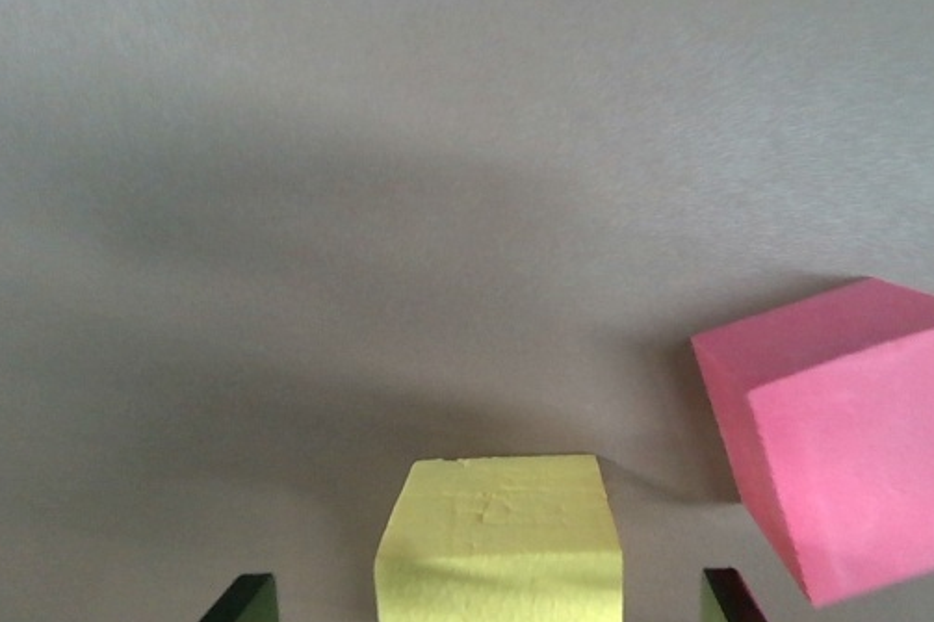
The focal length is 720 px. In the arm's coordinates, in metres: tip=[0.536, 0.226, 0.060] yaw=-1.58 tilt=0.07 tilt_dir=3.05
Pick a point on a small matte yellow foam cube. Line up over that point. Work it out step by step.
Small matte yellow foam cube: at (500, 552)
Where the gripper would land: (494, 556)
Error right in the picture ≈ 0.001 m
Error up in the picture ≈ 0.001 m
Picture right, in the arm's axes = (cos(yaw), sin(yaw)) = (cos(-1.58), sin(-1.58)) = (-0.009, -1.000)
Picture up, in the arm's axes = (-sin(yaw), cos(yaw)) = (1.000, -0.009)
Move = error right × picture right + error up × picture up = 0.001 × (-0.009, -1.000) + 0.001 × (1.000, -0.009) = (0.001, -0.001) m
Target = tip + move = (0.536, 0.226) + (0.001, -0.001) = (0.537, 0.225) m
Distance to move = √(0.001² + (-0.001)²) = 0.001 m
Already lined up (within 0.02 m)? 0.001 < 0.02, so yes
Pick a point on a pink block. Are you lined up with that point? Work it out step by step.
Pink block: at (862, 398)
Where the gripper would land: (494, 556)
Error right in the picture ≈ 0.088 m
Error up in the picture ≈ 0.038 m
Picture right, in the arm's axes = (cos(yaw), sin(yaw)) = (cos(-1.58), sin(-1.58)) = (-0.009, -1.000)
Picture up, in the arm's axes = (-sin(yaw), cos(yaw)) = (1.000, -0.009)
Move = error right × picture right + error up × picture up = 0.088 × (-0.009, -1.000) + 0.038 × (1.000, -0.009) = (0.037, -0.088) m
Target = tip + move = (0.536, 0.226) + (0.037, -0.088) = (0.573, 0.138) m
Distance to move = √(0.037² + (-0.088)²) = 0.095 m
Lined up (within 0.02 m)? 0.095 ≥ 0.02, so no
